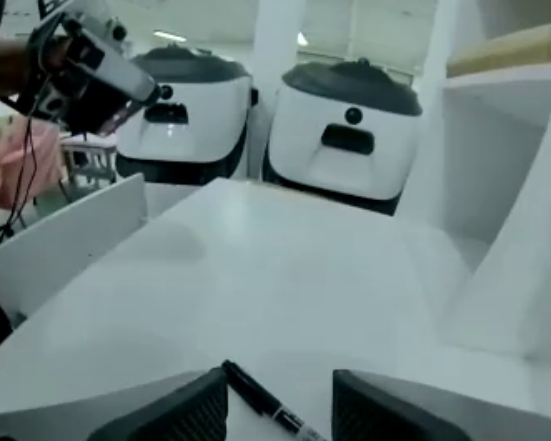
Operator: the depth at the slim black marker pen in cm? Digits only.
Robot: 12.9
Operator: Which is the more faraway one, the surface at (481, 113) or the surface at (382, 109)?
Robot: surface at (382, 109)
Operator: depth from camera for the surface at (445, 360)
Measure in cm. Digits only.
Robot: 18.3
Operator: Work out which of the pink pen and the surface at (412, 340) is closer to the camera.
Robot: Not visible.
